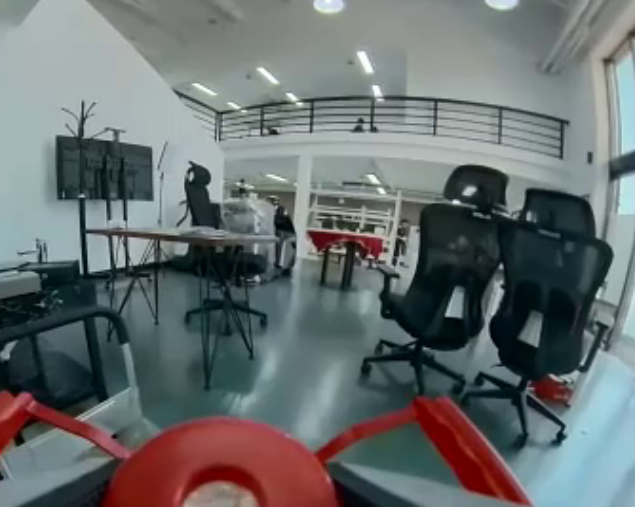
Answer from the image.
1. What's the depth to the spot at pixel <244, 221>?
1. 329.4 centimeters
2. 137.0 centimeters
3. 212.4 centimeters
1.
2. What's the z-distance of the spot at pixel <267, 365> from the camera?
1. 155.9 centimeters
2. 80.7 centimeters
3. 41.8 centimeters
1.
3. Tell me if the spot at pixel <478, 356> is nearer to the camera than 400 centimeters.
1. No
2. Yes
2.
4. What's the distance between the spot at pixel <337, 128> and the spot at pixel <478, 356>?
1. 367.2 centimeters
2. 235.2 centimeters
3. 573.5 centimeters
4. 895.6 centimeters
3.
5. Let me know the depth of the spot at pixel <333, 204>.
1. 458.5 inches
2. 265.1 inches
2.
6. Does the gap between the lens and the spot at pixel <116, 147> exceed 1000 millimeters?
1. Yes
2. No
1.
